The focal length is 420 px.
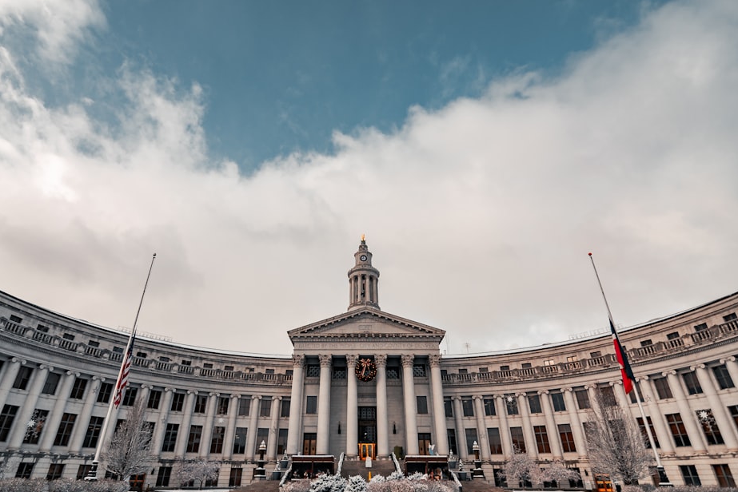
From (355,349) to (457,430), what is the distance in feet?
56.6

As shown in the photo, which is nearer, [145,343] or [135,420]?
[135,420]

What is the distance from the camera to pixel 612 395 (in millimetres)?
48683

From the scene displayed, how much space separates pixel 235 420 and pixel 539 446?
38.9 meters

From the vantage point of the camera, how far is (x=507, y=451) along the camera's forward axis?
52.9 m

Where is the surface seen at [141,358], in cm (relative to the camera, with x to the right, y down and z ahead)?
(-2840, 1413, 5191)

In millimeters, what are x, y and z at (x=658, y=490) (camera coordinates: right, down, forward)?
(16280, 13848, 23925)

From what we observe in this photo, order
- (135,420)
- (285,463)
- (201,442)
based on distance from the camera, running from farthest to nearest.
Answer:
(201,442) → (285,463) → (135,420)

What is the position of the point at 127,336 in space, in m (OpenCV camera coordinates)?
(-29.91, 11.32, 51.42)

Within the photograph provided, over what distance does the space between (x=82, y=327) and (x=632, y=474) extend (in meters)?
55.4

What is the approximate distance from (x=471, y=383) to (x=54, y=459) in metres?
48.2

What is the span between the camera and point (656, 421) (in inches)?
1758

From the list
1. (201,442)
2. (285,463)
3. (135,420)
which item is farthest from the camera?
(201,442)

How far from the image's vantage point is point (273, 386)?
57905mm

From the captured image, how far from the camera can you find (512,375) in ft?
185

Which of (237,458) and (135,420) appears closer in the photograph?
(135,420)

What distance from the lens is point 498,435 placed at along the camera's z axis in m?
54.6

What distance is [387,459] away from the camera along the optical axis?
4707 cm

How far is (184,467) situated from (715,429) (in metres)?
56.5

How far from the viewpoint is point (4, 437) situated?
124ft

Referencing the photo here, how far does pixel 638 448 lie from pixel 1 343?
54939 millimetres

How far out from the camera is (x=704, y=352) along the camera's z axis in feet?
140
